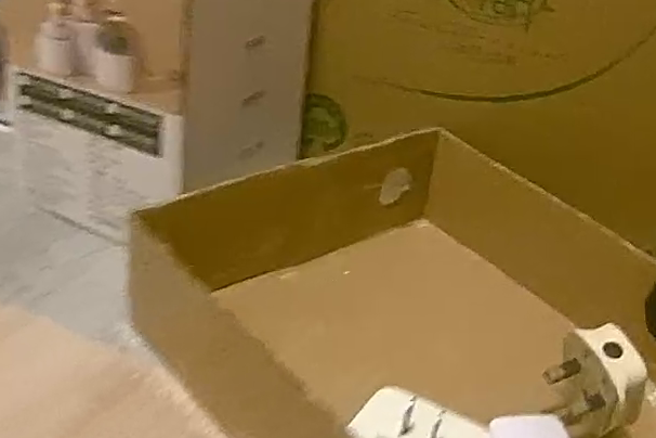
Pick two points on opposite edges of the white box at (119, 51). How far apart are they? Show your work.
Real size ≈ 18.0 cm
Edges: (7, 45), (307, 63)
Apparent size = √((307 − 7)² + (63 − 45)²) = 301 px
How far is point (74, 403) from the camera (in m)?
0.360
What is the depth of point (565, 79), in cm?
41.8
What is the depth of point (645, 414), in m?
0.363
